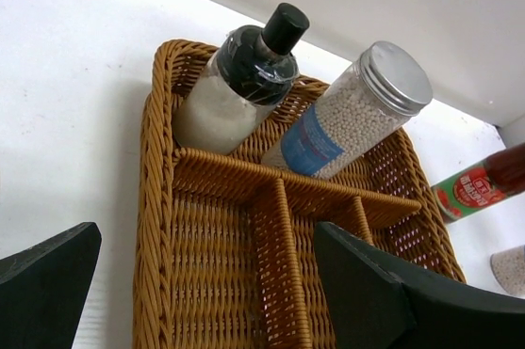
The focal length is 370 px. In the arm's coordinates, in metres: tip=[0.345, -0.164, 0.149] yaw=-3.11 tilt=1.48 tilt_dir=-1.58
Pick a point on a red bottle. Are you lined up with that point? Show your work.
Red bottle: pixel (478, 185)
Spot straight below the gripper: (148, 286)
Error right in the image ≈ 0.372 m
Error up in the image ≈ 0.170 m
Image right, in the arm's axes = (cos(yaw), sin(yaw)) = (cos(-3.11), sin(-3.11)) = (-1.000, -0.032)
Image up, in the arm's axes = (-sin(yaw), cos(yaw)) = (0.032, -1.000)
Move = error right * image right + error up * image up = 0.372 * (-1.000, -0.032) + 0.170 * (0.032, -1.000) = (-0.367, -0.182) m
Target = tip + move = (0.345, -0.164) + (-0.367, -0.182) = (-0.022, -0.346) m
Distance to move = sqrt((-0.367)^2 + (-0.182)^2) = 0.410 m
Lined up (within 0.02 m)? 0.410 >= 0.02, so no
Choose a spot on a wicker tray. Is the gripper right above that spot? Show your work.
Wicker tray: pixel (145, 243)
Spot straight below the gripper: (148, 286)
Error right in the image ≈ -0.005 m
Error up in the image ≈ 0.026 m
Image right, in the arm's axes = (cos(yaw), sin(yaw)) = (cos(-3.11), sin(-3.11)) = (-1.000, -0.032)
Image up, in the arm's axes = (-sin(yaw), cos(yaw)) = (0.032, -1.000)
Move = error right * image right + error up * image up = -0.005 * (-1.000, -0.032) + 0.026 * (0.032, -1.000) = (0.006, -0.026) m
Target = tip + move = (0.345, -0.164) + (0.006, -0.026) = (0.351, -0.190) m
Distance to move = sqrt(0.006^2 + (-0.026)^2) = 0.027 m
Lined up (within 0.02 m)? 0.027 >= 0.02, so no
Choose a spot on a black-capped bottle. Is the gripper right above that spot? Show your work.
Black-capped bottle: pixel (243, 71)
Spot straight below the gripper: (148, 286)
Error right in the image ≈ 0.034 m
Error up in the image ≈ 0.140 m
Image right, in the arm's axes = (cos(yaw), sin(yaw)) = (cos(-3.11), sin(-3.11)) = (-1.000, -0.032)
Image up, in the arm's axes = (-sin(yaw), cos(yaw)) = (0.032, -1.000)
Move = error right * image right + error up * image up = 0.034 * (-1.000, -0.032) + 0.140 * (0.032, -1.000) = (-0.030, -0.141) m
Target = tip + move = (0.345, -0.164) + (-0.030, -0.141) = (0.315, -0.305) m
Distance to move = sqrt((-0.030)^2 + (-0.141)^2) = 0.144 m
Lined up (within 0.02 m)? 0.144 >= 0.02, so no
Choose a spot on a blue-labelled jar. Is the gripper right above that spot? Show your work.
Blue-labelled jar: pixel (347, 115)
Spot straight below the gripper: (148, 286)
Error right in the image ≈ 0.116 m
Error up in the image ≈ 0.126 m
Image right, in the arm's axes = (cos(yaw), sin(yaw)) = (cos(-3.11), sin(-3.11)) = (-1.000, -0.032)
Image up, in the arm's axes = (-sin(yaw), cos(yaw)) = (0.032, -1.000)
Move = error right * image right + error up * image up = 0.116 * (-1.000, -0.032) + 0.126 * (0.032, -1.000) = (-0.112, -0.130) m
Target = tip + move = (0.345, -0.164) + (-0.112, -0.130) = (0.233, -0.294) m
Distance to move = sqrt((-0.112)^2 + (-0.130)^2) = 0.172 m
Lined up (within 0.02 m)? 0.172 >= 0.02, so no
